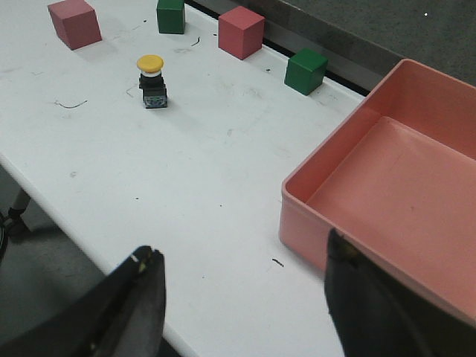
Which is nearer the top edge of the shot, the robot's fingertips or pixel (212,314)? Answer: The robot's fingertips are closer to the top edge than pixel (212,314).
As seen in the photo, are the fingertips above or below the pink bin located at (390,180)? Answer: In the photo, the fingertips are below the pink bin located at (390,180).
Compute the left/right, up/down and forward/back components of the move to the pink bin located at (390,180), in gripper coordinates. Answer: It's 21 cm right, 12 cm down and 37 cm forward.
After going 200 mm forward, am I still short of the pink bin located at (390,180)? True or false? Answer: True
